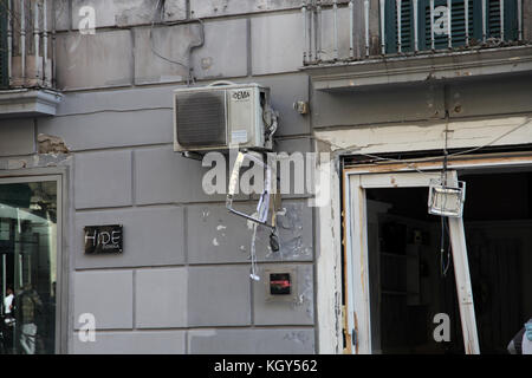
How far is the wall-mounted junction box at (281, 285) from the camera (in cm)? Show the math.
Edge pixels: (281, 265), (281, 301)
Real size ≈ 29.6 cm
Size in the image = 301 - 265 = 36 px
Focal length ≈ 1720 px
Distance from the camera = focal length * real size / size in the image = 1720 * 29.6 / 36 = 1414.2 cm
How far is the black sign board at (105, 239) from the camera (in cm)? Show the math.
Edge pixels: (84, 239), (123, 239)
Real size ≈ 35.1 cm
Size in the image = 123 - 84 = 39 px
Distance from the camera = focal length * real size / size in the image = 1720 * 35.1 / 39 = 1548.0 cm
